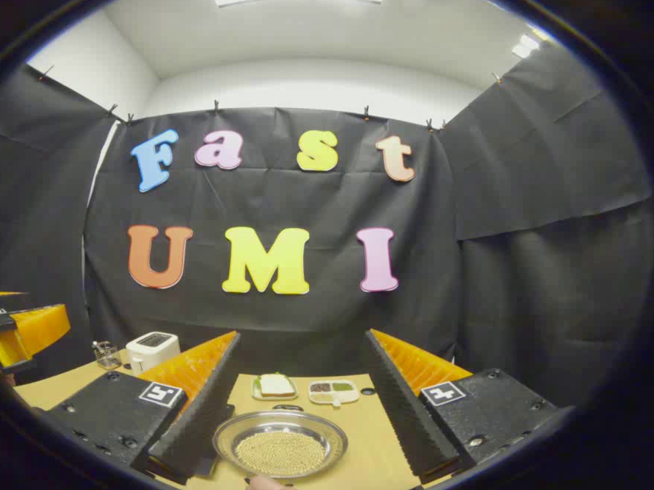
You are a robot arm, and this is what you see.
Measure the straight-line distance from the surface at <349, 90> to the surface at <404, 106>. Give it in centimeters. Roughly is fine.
Looks like 40 cm.
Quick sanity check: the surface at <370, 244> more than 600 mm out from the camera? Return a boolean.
true
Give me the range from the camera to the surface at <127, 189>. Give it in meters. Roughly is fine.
The surface at <127, 189> sits about 0.78 m away.
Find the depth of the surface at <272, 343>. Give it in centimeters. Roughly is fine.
Roughly 88 cm from the viewpoint.
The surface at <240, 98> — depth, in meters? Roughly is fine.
Maybe 1.14 m.
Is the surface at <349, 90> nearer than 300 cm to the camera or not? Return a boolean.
true
